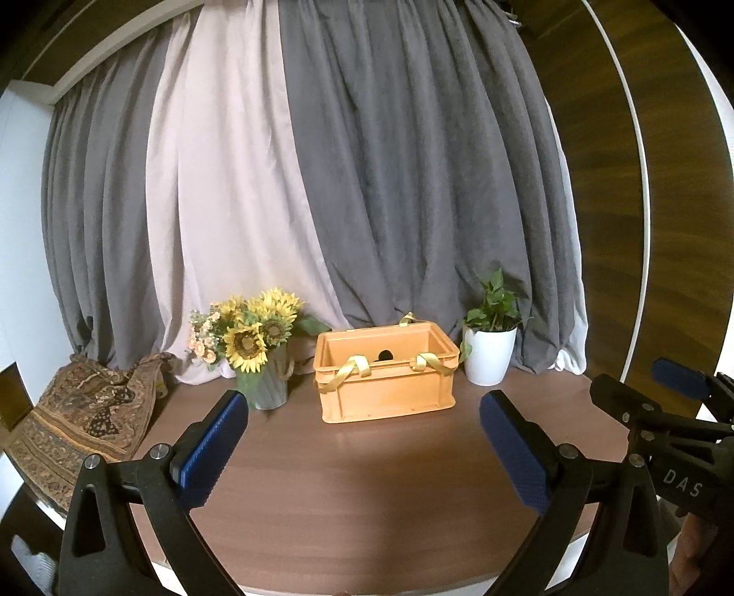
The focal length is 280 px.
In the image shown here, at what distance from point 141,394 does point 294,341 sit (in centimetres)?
47.0

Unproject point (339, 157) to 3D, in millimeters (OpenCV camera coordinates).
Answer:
(-57, -354, 579)

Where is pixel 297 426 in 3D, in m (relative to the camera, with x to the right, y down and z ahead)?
(-0.143, 0.250, 0.564)

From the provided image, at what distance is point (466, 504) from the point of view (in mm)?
340

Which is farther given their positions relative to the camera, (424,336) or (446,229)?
(424,336)

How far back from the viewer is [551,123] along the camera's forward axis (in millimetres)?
504

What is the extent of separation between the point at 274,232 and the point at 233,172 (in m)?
0.19

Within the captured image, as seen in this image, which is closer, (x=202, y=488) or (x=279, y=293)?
(x=202, y=488)

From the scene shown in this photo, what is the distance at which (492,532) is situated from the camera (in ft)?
0.92

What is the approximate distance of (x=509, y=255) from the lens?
62.9cm

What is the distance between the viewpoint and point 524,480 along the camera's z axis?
0.213 ft

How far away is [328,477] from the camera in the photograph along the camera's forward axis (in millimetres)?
427

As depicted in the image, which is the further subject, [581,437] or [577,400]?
[577,400]

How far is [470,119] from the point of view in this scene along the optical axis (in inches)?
21.46

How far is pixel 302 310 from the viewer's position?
72.4 centimetres

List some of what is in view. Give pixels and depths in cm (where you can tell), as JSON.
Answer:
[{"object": "patterned brown cloth", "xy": [82, 412]}, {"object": "brown round table", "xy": [367, 481], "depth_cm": 41.6}, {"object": "orange plastic crate", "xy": [385, 383], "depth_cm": 54.9}, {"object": "green plant", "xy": [488, 353], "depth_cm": 60.6}]

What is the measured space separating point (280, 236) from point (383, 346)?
1.215 feet

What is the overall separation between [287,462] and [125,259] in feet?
2.36
